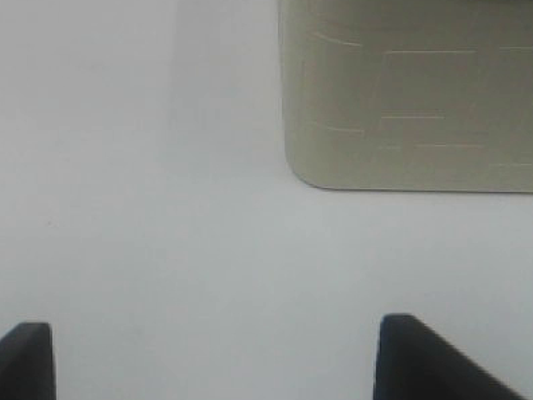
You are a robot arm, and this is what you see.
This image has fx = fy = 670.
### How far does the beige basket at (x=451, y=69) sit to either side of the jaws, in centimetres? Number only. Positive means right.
+13.0

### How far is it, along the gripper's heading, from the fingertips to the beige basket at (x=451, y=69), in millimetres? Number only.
245

